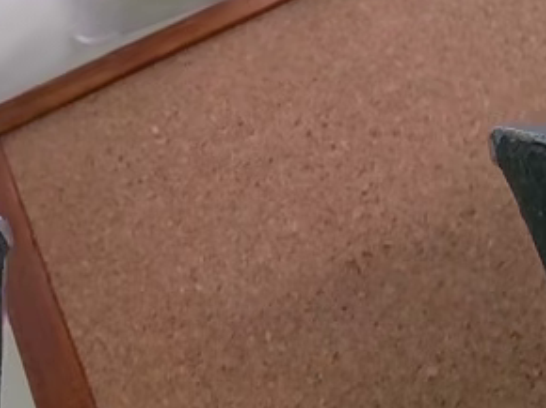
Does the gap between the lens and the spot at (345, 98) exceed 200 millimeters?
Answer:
Yes.
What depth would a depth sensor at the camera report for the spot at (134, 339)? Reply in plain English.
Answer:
I'd estimate 245 millimeters.
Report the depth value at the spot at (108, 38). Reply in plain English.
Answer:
Its depth is about 342 millimeters.
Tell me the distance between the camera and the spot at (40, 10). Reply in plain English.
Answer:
Depth: 365 millimeters.
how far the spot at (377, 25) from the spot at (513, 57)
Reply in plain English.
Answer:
~56 millimeters
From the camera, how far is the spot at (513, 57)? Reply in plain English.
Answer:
The spot at (513, 57) sits about 302 millimeters away.
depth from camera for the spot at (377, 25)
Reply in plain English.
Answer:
322 millimeters, roughly.
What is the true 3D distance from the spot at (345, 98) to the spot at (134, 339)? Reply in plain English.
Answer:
They're about 126 millimeters apart.
